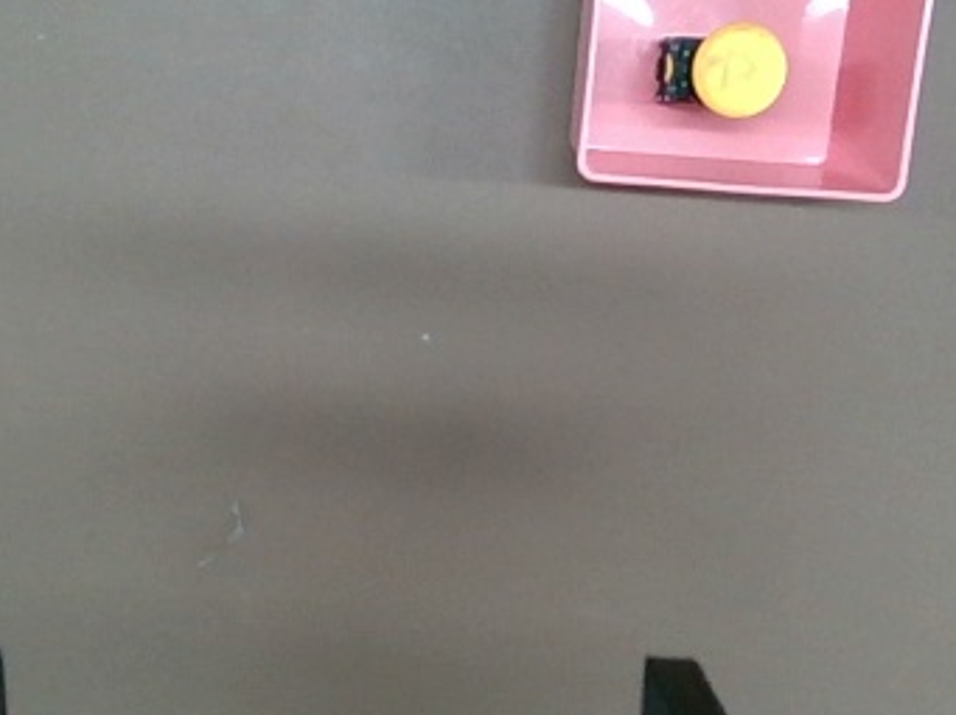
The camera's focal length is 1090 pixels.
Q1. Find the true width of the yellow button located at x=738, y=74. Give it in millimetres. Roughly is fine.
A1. My estimate is 39 millimeters.

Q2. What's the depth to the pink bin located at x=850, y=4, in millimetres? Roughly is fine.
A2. Roughly 518 millimeters from the viewpoint.

